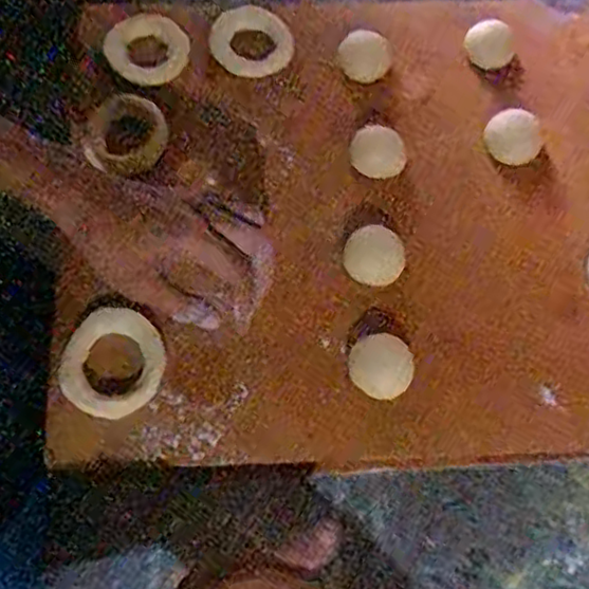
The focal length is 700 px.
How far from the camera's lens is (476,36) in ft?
2.218

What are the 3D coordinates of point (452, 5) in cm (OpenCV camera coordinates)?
(15.1, -27.7, 69.0)

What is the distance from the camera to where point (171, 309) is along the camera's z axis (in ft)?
1.757

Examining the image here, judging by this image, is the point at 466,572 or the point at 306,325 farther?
the point at 306,325

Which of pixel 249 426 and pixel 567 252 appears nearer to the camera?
pixel 249 426

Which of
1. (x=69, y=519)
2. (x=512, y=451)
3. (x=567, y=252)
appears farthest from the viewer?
(x=567, y=252)

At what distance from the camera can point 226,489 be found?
49.6 cm

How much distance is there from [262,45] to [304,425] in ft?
1.183

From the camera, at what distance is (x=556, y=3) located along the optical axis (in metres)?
0.714

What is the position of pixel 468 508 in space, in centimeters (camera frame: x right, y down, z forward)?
(12.7, 15.6, 50.9)

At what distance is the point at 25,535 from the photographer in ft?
1.516

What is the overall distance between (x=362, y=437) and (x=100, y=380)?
0.199 meters

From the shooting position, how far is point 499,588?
1.594 ft

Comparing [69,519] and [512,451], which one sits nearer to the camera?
[69,519]

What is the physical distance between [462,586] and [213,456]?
0.645ft

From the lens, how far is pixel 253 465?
50.4 cm

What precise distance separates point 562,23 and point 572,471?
0.445m

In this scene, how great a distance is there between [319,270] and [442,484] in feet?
0.624

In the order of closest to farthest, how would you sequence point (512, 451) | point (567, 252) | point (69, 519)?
point (69, 519), point (512, 451), point (567, 252)

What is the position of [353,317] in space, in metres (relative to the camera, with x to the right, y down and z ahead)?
(0.047, 0.019, 0.554)

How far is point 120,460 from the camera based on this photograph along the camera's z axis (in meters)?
0.494

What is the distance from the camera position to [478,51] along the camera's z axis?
0.677 m

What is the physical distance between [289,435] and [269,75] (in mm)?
336
